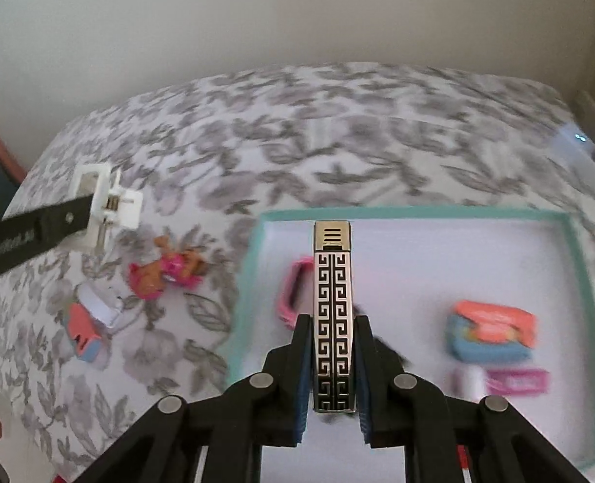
So how far away from us is the surface at (217, 287) in this picture?
(a) 27 cm (b) 39 cm

(a)

What's the distance to the surface at (223, 154) from the camera position?
(a) 37 cm (b) 68 cm

(a)

How far is it from the surface at (384, 259) over to the surface at (325, 470)?
(a) 8 cm (b) 38 cm (c) 18 cm (d) 80 cm

(c)

Which lies at a shorter distance from the camera: the surface at (147, 231) or the surface at (384, 259)?
(a) the surface at (384, 259) (b) the surface at (147, 231)

(a)

So how far away from us is the surface at (268, 472) in this picture?
(a) 18 cm (b) 26 cm

(a)

Distance from the surface at (268, 472) to the surface at (223, 154)?
(a) 76 cm (b) 35 cm

(b)

What is the distance between the camera and the surface at (325, 470)?
(a) 66 cm (b) 129 cm (c) 33 cm (d) 17 cm

(d)

what depth is the surface at (389, 240) at
(a) 13 cm (b) 18 cm (c) 25 cm (d) 9 cm

(c)

